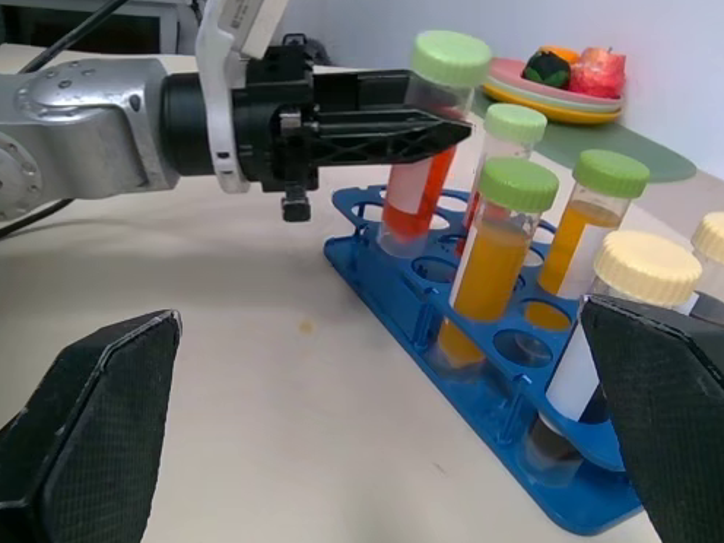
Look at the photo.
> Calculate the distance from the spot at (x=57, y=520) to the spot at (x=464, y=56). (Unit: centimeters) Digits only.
25.0
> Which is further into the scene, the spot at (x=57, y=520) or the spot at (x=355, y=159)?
spot at (x=355, y=159)
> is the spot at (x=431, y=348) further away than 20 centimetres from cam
yes
